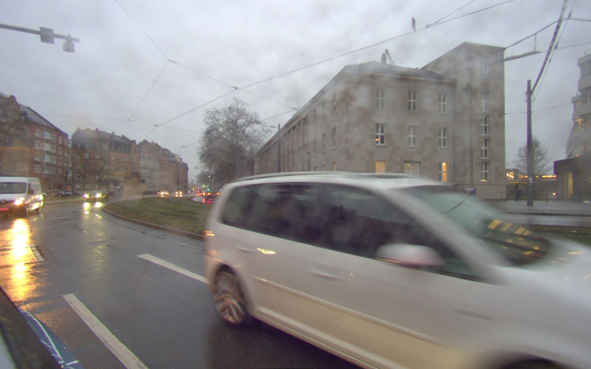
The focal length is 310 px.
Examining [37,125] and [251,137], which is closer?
[251,137]

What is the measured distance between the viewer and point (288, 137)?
53.7m

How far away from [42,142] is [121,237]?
272 ft

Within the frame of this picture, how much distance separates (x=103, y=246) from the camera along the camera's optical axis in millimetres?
8194

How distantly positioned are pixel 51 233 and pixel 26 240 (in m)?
1.69

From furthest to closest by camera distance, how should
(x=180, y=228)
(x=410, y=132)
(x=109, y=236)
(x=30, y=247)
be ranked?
(x=410, y=132)
(x=180, y=228)
(x=109, y=236)
(x=30, y=247)

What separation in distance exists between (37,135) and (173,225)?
264 ft

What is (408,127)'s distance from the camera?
30757 mm

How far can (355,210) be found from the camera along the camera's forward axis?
276 centimetres

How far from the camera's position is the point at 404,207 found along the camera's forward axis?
7.57ft

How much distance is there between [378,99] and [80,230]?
42.5 feet

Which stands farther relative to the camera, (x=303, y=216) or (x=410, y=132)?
(x=410, y=132)

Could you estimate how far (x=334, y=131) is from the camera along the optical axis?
107ft

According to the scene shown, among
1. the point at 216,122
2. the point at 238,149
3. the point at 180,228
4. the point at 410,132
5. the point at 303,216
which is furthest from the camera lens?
the point at 238,149

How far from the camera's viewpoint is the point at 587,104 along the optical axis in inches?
1720

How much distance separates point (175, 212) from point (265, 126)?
127 ft

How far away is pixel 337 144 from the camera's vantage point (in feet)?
102

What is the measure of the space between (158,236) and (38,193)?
61.5ft

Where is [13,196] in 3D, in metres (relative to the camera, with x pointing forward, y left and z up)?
(18.99, 17.18, -0.81)

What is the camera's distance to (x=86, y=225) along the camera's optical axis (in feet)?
43.0

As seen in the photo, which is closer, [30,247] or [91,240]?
[30,247]

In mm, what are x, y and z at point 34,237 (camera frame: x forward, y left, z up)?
(9985, 8354, -1715)

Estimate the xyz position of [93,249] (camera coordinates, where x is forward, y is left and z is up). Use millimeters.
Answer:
(7689, 4947, -1609)
